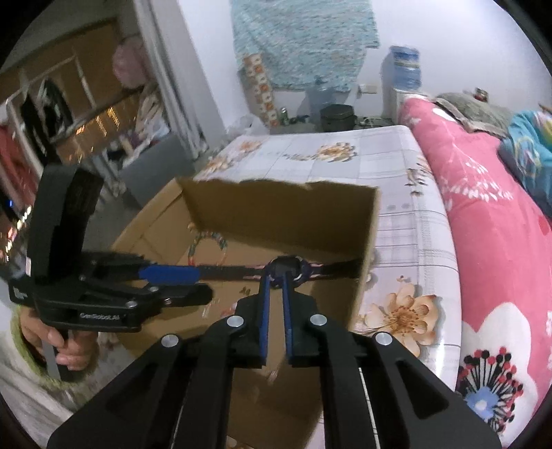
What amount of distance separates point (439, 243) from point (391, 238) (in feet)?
0.234

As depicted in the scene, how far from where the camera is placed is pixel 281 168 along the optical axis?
1.547 feet

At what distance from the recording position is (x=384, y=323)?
190 mm

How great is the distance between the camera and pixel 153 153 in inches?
52.12

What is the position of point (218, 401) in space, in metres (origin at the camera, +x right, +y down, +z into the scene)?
(-0.015, 0.046, 0.041)

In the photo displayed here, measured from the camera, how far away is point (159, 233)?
300 mm

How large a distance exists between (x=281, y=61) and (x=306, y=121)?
0.653m

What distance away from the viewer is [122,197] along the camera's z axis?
6.113ft

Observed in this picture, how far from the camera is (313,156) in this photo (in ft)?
1.569

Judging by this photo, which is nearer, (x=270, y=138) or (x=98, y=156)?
(x=270, y=138)

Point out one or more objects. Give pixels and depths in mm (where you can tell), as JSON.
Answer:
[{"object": "box", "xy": [276, 214], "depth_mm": 268}, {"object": "pink quilt", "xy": [500, 242]}, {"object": "floral sheet", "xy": [396, 166], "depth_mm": 354}, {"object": "watch", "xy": [287, 268]}]

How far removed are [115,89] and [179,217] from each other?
275.7 centimetres

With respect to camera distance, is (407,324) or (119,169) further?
(119,169)

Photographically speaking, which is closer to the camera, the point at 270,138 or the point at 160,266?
the point at 160,266

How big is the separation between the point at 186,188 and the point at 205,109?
5.472ft

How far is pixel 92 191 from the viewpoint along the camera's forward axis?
13.0 cm

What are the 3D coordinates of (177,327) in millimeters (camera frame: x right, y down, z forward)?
(-131, 136, 247)

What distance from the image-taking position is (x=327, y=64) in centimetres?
143.5
